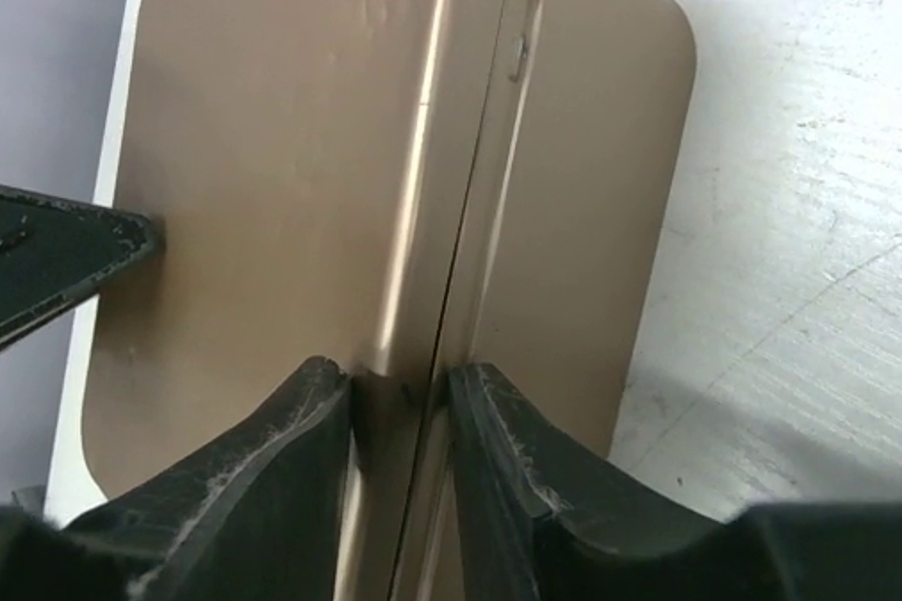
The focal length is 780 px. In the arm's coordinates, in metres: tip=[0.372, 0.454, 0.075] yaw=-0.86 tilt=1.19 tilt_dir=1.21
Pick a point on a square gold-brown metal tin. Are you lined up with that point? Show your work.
Square gold-brown metal tin: pixel (409, 79)
Where the gripper would land if it went straight down: (600, 371)
Gap right in the picture ≈ 0.016 m (measured in the arm's xy plane; from this camera angle, the point appears left of the landing spot)
Gap up in the picture ≈ 0.052 m
Picture right, in the arm's axes = (cos(yaw), sin(yaw)) = (cos(-0.86), sin(-0.86)) = (0.652, -0.758)
Picture up, in the arm's axes = (-sin(yaw), cos(yaw)) = (0.758, 0.652)
Move = gap right * picture right + gap up * picture up = 0.016 * (0.652, -0.758) + 0.052 * (0.758, 0.652) = (0.050, 0.022) m
Goal = tip + move = (0.372, 0.454) + (0.050, 0.022) = (0.422, 0.476) m
Distance to move = sqrt(0.050^2 + 0.022^2) = 0.055 m
Lined up (within 0.02 m)? 0.055 >= 0.02, so no
